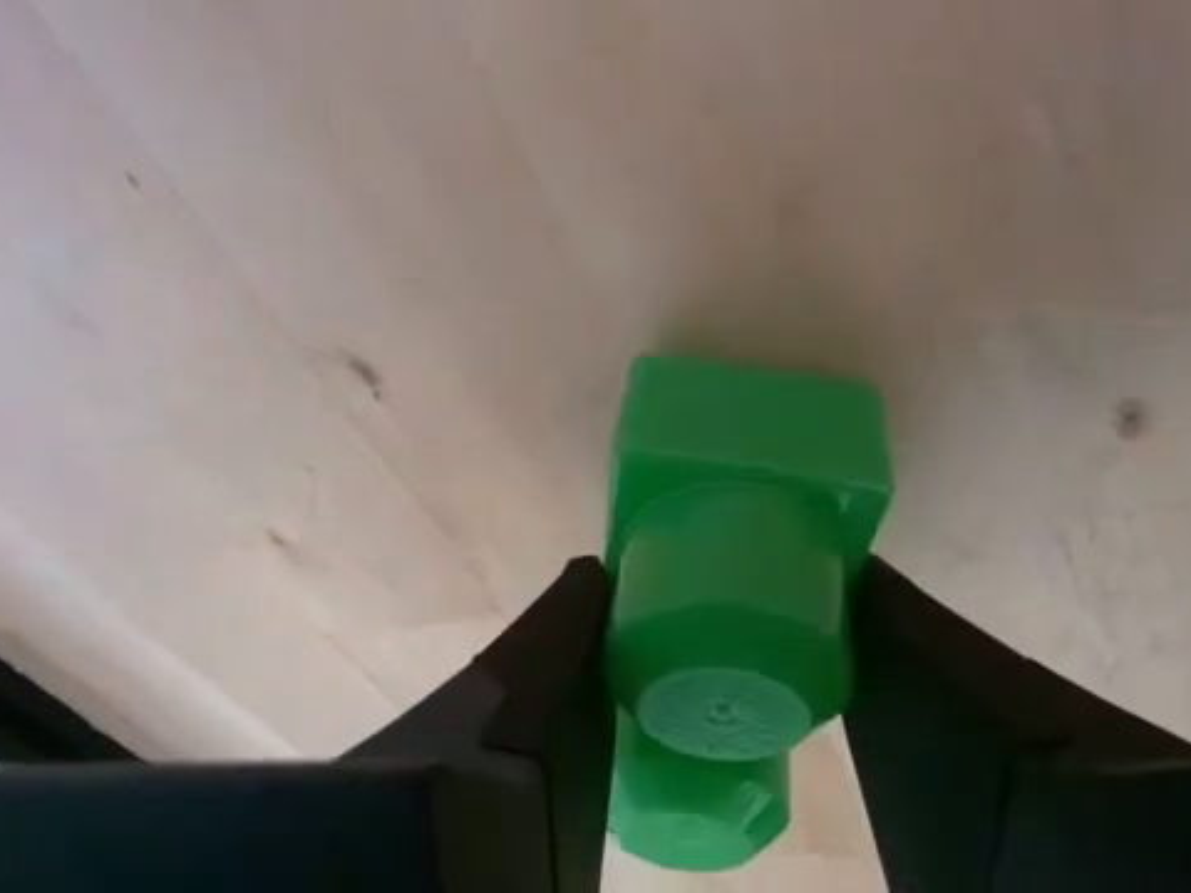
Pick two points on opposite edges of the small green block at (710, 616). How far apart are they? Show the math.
Actual size ≈ 2.4 cm
Endpoints: (611, 605), (850, 632)
Apparent size = √((850 - 611)² + (632 - 605)²) = 241 px
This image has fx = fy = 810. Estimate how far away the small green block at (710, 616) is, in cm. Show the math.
Distance from the camera = focal length × actual size / apparent size = 810 × 2.4 / 241 = 8.1 cm
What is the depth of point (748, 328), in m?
0.096
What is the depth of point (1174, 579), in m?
0.105
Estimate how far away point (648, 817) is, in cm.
9.9
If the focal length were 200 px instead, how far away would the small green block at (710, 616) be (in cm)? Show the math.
Distance from the camera = focal length × actual size / apparent size = 200 × 2.4 / 241 = 2.0 cm
